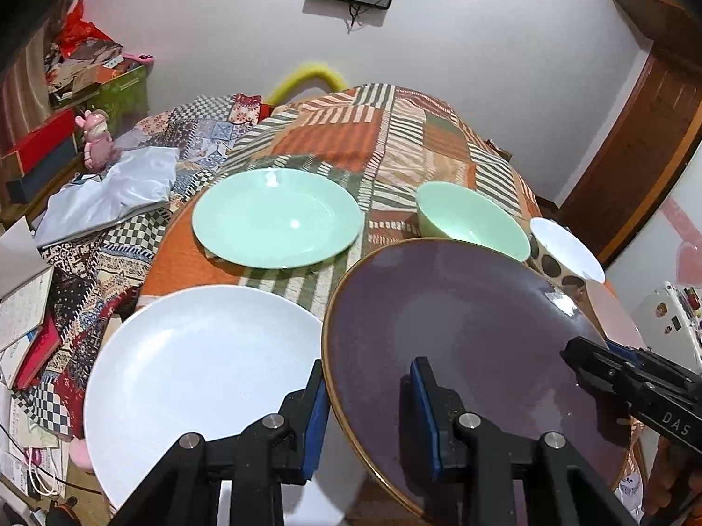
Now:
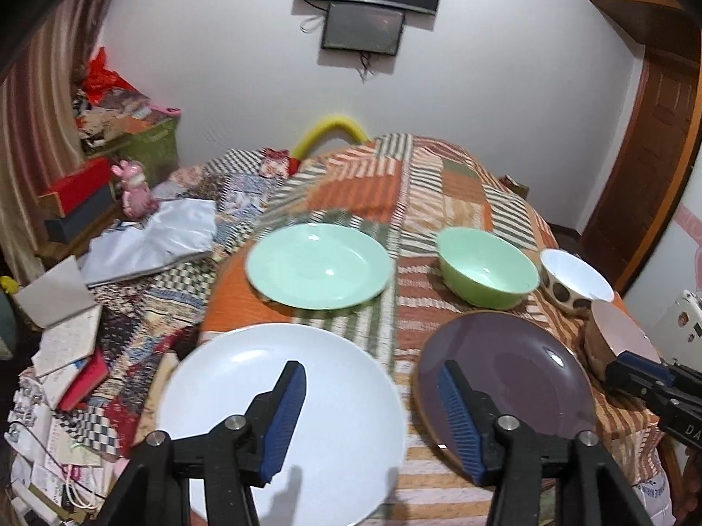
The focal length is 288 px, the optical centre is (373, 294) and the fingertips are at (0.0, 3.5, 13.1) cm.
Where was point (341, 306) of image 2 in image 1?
[298, 264]
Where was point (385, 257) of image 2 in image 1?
[355, 209]
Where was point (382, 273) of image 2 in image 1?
[350, 227]
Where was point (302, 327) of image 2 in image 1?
[248, 289]
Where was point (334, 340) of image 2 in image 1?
[285, 306]
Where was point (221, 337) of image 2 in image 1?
[157, 302]
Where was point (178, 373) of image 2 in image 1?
[104, 348]
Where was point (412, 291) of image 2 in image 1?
[384, 249]
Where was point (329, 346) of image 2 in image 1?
[278, 313]
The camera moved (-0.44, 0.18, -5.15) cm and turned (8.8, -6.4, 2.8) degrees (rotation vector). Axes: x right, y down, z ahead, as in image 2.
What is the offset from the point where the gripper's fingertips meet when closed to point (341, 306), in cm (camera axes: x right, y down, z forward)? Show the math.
Match in image 1: (298, 264)
Lens distortion: too large to triangulate
Depth ≈ 29.9 cm
Right of the camera = (x − centre x) × depth / focal length = (341 − 373) × 29.9 / 288 = -3.3 cm
Down from the camera = (y − centre y) × depth / focal length = (306 − 294) × 29.9 / 288 = 1.2 cm
Offset = (right, down, depth) − fingertips = (-3.3, 1.2, 29.9) − (0.0, 3.5, 13.1) = (-3.3, -2.3, 16.8) cm
If I closed now, would that point be between the fingertips? no
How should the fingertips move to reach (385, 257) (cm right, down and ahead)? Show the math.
Match in image 1: (355, 209)
Lens distortion: small
With the camera's turn undone = (355, 209) rotated by (-8.8, 6.4, -2.8) degrees = (384, 256)
Shift in x = 384 − 385 = -1 px, too small to triangulate
Depth ≈ 38.0 cm
Right of the camera = (x − centre x) × depth / focal length = (385 − 373) × 38.0 / 288 = 1.6 cm
Down from the camera = (y − centre y) × depth / focal length = (257 − 294) × 38.0 / 288 = -4.9 cm
Offset = (right, down, depth) − fingertips = (1.6, -4.9, 38.0) − (0.0, 3.5, 13.1) = (1.6, -8.4, 24.9) cm
If I closed now, would that point be between the fingertips? no
